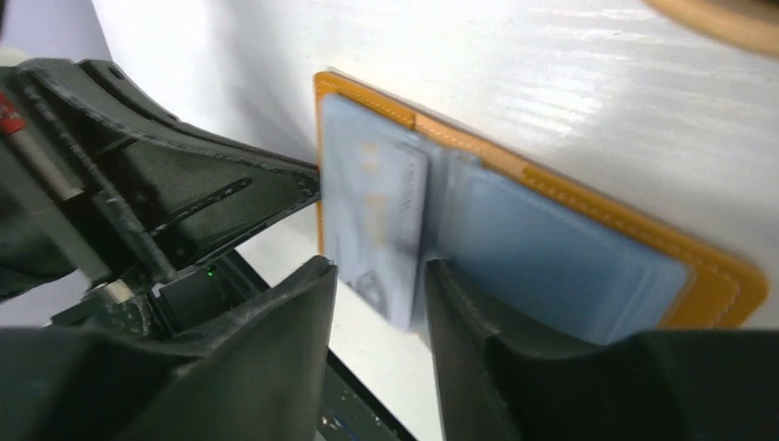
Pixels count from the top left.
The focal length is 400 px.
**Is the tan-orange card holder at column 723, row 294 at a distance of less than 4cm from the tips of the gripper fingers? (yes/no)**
no

